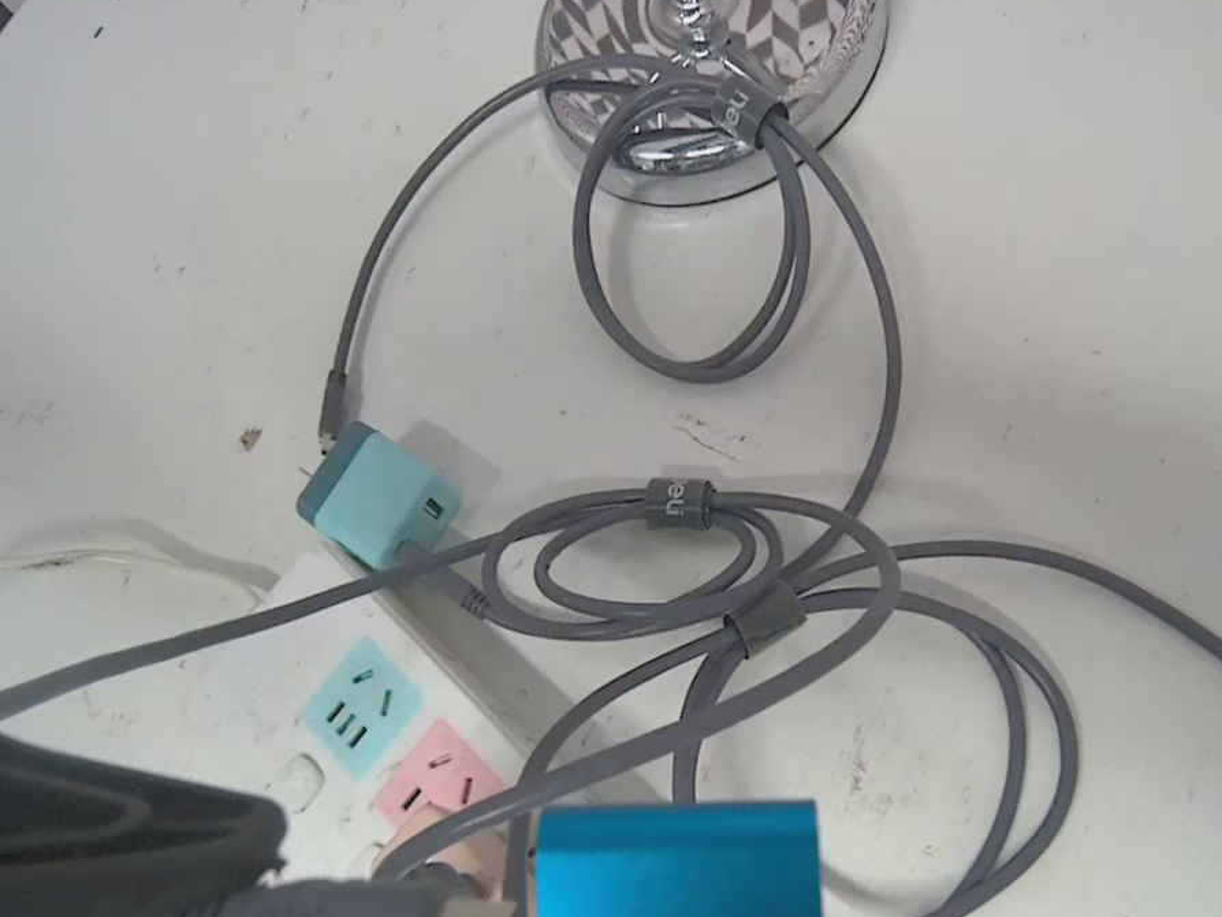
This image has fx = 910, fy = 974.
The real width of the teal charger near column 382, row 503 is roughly 5.1cm.
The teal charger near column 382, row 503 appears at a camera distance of 33.2cm.
